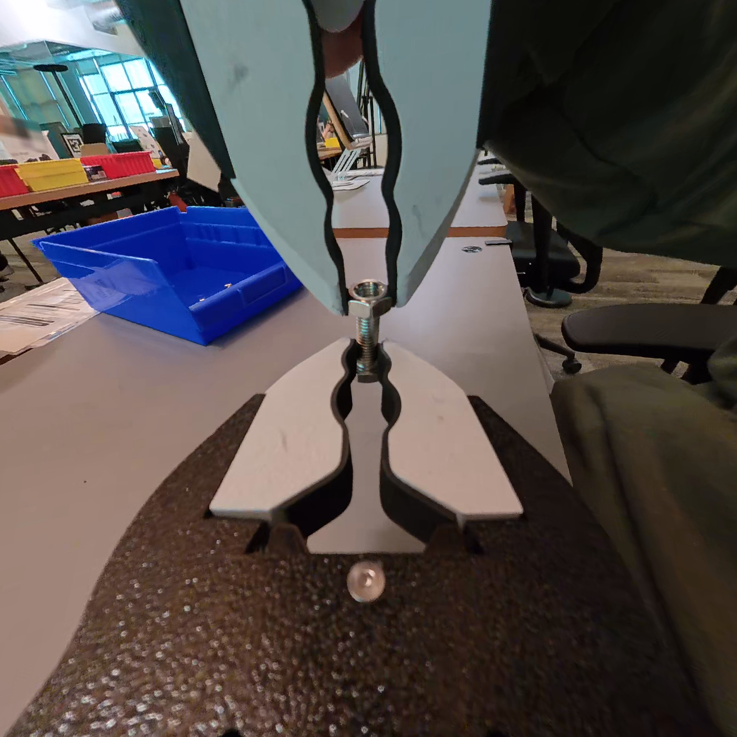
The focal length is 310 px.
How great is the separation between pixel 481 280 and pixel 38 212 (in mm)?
2013

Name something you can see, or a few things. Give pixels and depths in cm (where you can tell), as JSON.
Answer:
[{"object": "hex nut", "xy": [369, 307], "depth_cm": 11.6}, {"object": "bolt", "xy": [365, 343], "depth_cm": 12.9}, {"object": "blue bin", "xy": [171, 271]}, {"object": "chair", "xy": [638, 331], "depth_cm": 32.6}, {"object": "grey table", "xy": [119, 399], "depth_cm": 29.2}]

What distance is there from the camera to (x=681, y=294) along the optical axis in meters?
1.707

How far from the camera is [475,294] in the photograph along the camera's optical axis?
407 mm

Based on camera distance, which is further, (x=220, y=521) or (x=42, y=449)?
(x=42, y=449)

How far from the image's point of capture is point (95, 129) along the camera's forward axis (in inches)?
142.77

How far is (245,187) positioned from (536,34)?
147 mm

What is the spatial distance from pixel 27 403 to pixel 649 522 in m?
0.491

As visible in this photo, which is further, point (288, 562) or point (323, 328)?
point (323, 328)

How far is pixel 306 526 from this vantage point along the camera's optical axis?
6.9 cm

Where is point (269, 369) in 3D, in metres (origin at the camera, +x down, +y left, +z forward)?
(0.001, 0.100, 0.310)

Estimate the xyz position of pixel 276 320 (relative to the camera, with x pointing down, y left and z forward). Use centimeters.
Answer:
(-6.1, 11.7, 39.4)

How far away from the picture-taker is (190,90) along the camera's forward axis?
0.241ft

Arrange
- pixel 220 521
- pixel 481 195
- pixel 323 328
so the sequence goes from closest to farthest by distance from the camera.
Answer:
pixel 220 521, pixel 323 328, pixel 481 195

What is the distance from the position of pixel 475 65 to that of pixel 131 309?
1.484 ft

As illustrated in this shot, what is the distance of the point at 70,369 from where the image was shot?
1.115 feet

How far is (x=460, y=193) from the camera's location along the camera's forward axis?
0.093 meters

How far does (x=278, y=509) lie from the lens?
63mm
